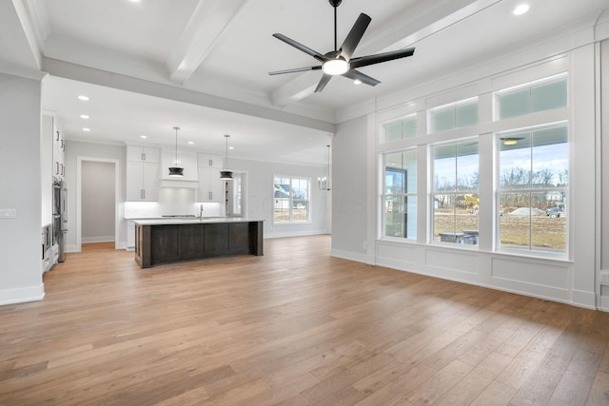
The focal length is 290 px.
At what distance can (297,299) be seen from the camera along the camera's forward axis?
372 centimetres

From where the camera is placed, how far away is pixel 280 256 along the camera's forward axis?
684 cm

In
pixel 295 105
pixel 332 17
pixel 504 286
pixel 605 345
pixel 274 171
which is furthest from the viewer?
pixel 274 171

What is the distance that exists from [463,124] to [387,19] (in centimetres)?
218

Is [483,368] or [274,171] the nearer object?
[483,368]

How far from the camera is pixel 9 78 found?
3.50 metres

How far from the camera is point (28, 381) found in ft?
6.45

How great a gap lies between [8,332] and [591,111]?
6.54m

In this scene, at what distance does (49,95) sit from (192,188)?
4.60 m

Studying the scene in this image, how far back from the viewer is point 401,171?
18.4ft

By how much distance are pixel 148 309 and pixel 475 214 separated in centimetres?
471

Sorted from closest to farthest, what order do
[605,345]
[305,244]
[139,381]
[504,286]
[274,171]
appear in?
[139,381] < [605,345] < [504,286] < [305,244] < [274,171]

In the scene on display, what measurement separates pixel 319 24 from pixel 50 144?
16.9ft

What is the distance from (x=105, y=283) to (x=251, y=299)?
242cm

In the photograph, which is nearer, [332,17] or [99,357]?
[99,357]

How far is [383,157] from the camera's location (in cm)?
587

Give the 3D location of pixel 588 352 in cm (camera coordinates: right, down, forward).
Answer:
(233, 123, 238)

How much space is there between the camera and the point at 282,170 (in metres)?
11.1

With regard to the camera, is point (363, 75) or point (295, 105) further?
point (295, 105)

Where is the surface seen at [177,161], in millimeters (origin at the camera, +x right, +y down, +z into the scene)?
(-3656, -1205, 8359)

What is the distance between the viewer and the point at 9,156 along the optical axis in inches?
138

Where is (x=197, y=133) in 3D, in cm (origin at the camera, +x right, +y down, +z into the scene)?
(-254, -165, 689)

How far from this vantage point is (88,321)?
297 cm
